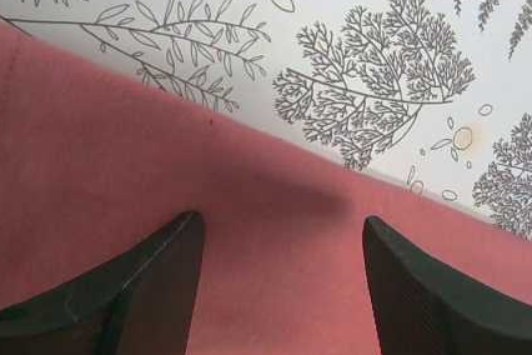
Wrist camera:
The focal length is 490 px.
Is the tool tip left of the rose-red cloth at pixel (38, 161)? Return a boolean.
false

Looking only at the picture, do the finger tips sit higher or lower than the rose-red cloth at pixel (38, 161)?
lower

